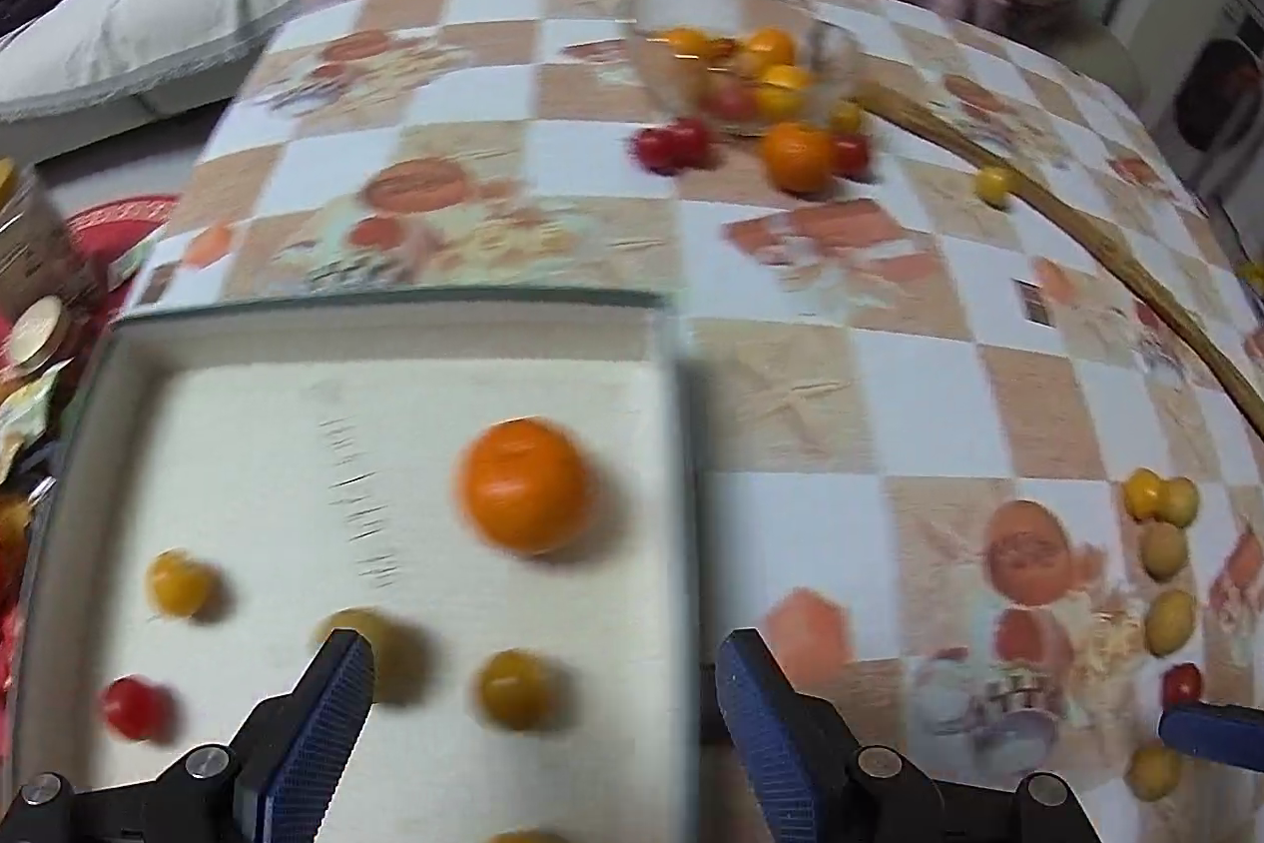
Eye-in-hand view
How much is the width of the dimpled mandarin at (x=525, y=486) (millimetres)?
Roughly 35mm
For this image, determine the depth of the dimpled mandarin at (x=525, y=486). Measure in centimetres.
Roughly 16.0cm
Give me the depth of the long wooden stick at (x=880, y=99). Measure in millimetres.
Roughly 274mm
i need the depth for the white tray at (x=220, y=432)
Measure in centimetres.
Roughly 20.6cm
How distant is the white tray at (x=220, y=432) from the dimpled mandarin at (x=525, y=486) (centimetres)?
Roughly 12.6cm
